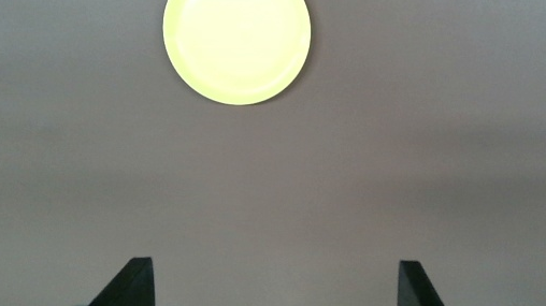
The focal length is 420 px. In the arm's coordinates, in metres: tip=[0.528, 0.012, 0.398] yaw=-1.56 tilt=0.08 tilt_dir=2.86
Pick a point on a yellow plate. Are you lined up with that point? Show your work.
Yellow plate: pixel (236, 20)
Spot straight below the gripper: (303, 108)
Error right in the picture ~ -0.082 m
Error up in the picture ~ 0.115 m
Picture right, in the arm's axes = (cos(yaw), sin(yaw)) = (cos(-1.56), sin(-1.56)) = (0.011, -1.000)
Picture up, in the arm's axes = (-sin(yaw), cos(yaw)) = (1.000, 0.011)
Move = error right * picture right + error up * picture up = -0.082 * (0.011, -1.000) + 0.115 * (1.000, 0.011) = (0.114, 0.083) m
Goal = tip + move = (0.528, 0.012) + (0.114, 0.083) = (0.642, 0.095) m
Length of the move = sqrt(0.114**2 + 0.083**2) = 0.141 m
Lined up (within 0.02 m)? 0.141 >= 0.02, so no
